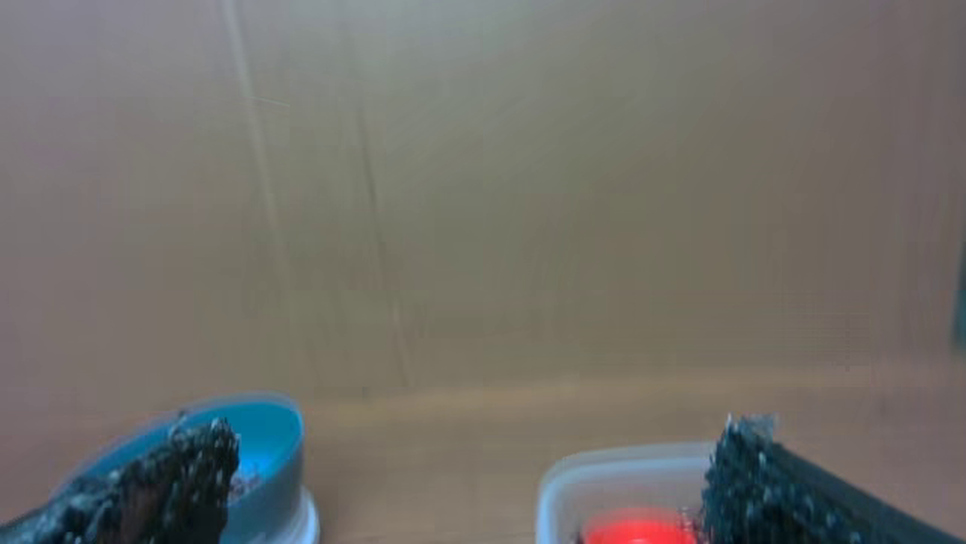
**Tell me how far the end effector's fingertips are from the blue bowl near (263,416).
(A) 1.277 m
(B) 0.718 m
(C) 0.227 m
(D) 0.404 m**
(D) 0.404 m

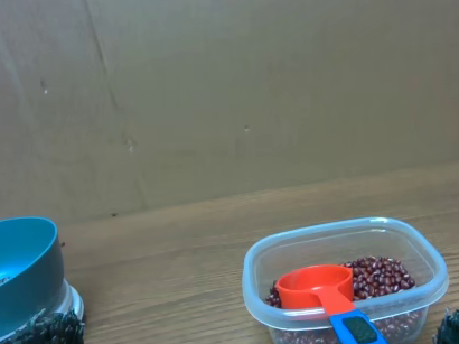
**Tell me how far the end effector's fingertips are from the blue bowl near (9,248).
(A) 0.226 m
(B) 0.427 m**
(B) 0.427 m

